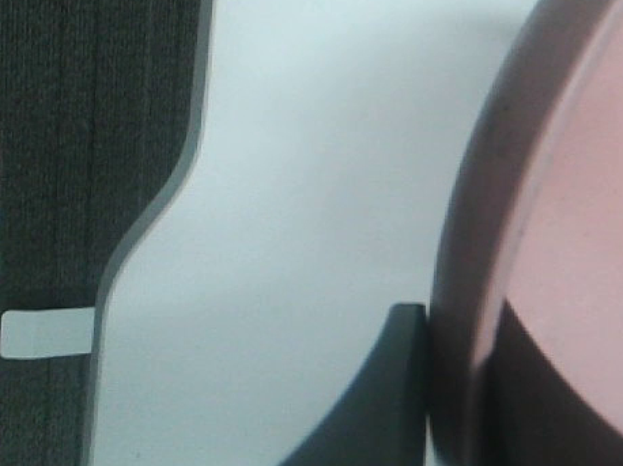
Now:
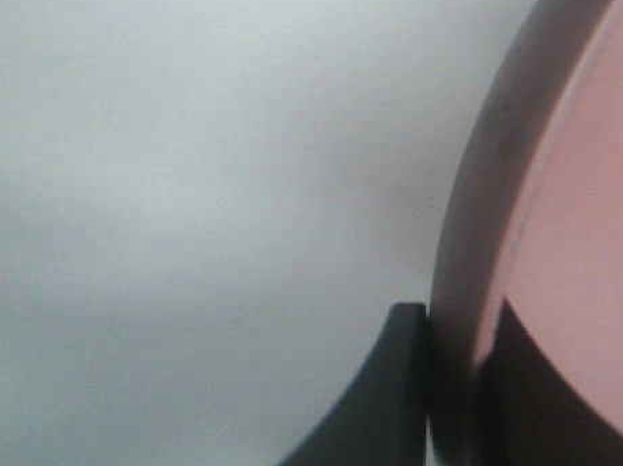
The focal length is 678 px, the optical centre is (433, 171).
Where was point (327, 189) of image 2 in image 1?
[488, 65]
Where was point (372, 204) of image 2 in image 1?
hidden
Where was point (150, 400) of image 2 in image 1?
[419, 250]
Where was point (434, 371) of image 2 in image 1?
on the gripper
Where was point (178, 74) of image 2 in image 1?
[372, 8]
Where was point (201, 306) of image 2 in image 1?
[432, 176]
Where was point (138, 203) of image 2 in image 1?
[373, 112]
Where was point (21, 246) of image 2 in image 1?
[315, 162]
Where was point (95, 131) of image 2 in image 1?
[335, 67]
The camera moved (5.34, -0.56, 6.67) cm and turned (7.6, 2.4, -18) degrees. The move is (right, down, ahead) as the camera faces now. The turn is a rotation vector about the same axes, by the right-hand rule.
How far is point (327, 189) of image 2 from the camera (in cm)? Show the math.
Match in image 1: (488, 65)
Lens distortion: small
With the camera's turn undone = (488, 65) rotated by (-7.6, -2.4, 18) degrees = (475, 172)
Parallax in x = 475 - 327 = 148 px
Pixels from centre = 475 - 433 = 42 px
Depth = (focal length · move right - pixels from centre · move ahead) / parallax = (678 · 5.34 - 42 · 6.67) / 148 = (3620.52 - 280.14) / 148 = 3340.38 / 148 = 22.6 cm
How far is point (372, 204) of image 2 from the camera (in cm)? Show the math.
Match in image 1: hidden, so can't triangulate
Depth by eye ≈ 23.4 cm
